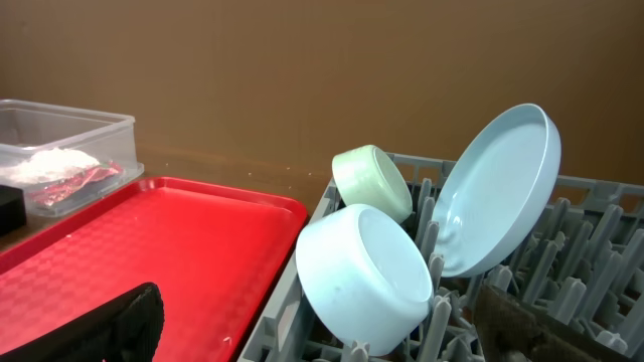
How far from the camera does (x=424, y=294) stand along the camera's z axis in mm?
239

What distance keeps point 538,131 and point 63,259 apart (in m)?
0.52

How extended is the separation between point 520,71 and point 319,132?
340 mm

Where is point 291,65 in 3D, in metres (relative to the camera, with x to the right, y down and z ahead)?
(-0.049, -0.204, 0.581)

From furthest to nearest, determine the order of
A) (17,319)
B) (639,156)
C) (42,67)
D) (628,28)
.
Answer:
(42,67) > (639,156) > (628,28) > (17,319)

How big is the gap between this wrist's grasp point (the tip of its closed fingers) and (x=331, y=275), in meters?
0.13

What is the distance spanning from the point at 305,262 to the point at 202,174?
42.3cm

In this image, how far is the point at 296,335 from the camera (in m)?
0.25

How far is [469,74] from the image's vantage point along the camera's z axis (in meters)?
0.52

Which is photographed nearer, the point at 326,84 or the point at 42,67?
the point at 326,84

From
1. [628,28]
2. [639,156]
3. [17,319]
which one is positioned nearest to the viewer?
[17,319]

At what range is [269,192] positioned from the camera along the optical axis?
55.0 centimetres

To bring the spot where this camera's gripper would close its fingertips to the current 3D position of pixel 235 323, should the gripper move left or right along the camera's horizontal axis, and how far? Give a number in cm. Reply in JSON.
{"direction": "left", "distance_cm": 7.8}

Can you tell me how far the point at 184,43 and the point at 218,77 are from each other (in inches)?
3.50

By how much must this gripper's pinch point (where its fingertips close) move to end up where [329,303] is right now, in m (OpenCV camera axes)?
(0.007, 0.047, 0.123)

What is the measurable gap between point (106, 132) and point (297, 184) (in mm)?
310

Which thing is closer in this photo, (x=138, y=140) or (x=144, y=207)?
(x=144, y=207)

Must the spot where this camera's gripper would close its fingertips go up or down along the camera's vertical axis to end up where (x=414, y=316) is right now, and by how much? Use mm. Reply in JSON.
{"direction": "down", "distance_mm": 57}

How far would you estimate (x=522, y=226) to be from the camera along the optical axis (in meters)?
0.24

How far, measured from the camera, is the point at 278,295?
215 mm

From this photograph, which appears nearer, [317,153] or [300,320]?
[300,320]

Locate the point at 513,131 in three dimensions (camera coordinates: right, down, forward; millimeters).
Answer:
(205, -52, 341)

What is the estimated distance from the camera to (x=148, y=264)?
1.225 ft

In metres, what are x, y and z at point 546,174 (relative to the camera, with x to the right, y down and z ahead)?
(0.167, -0.004, 0.238)

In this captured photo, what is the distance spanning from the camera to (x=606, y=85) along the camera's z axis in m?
0.48

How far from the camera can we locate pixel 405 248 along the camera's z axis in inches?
10.51

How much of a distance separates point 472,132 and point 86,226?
0.60 metres
